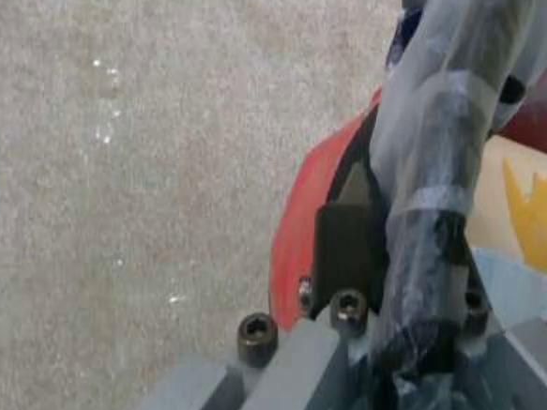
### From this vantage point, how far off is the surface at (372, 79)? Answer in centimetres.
roughly 60cm

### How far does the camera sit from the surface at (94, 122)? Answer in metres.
roughly 0.46m

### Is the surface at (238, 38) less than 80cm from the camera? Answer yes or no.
yes

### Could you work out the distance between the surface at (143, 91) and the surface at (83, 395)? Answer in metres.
roughly 0.22m

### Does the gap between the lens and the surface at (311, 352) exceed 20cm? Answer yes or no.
no

